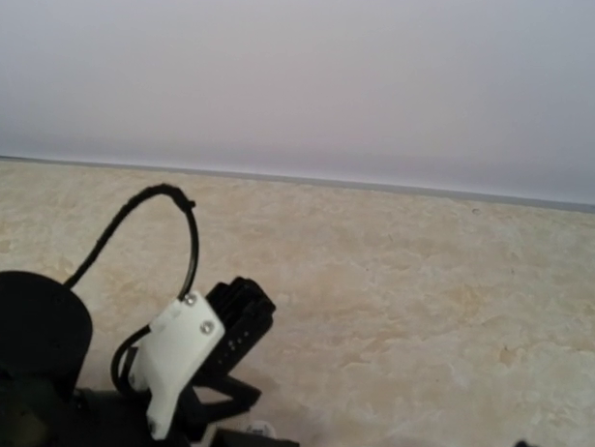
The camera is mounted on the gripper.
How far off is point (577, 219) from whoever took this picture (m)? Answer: 0.561 metres
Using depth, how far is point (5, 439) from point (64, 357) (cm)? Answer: 4.4 centimetres
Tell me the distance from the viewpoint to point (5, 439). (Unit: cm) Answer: 17.1 centimetres
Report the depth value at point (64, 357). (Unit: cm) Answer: 17.7 centimetres
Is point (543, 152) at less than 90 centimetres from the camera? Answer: Yep
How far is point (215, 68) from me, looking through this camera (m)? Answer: 0.611 metres
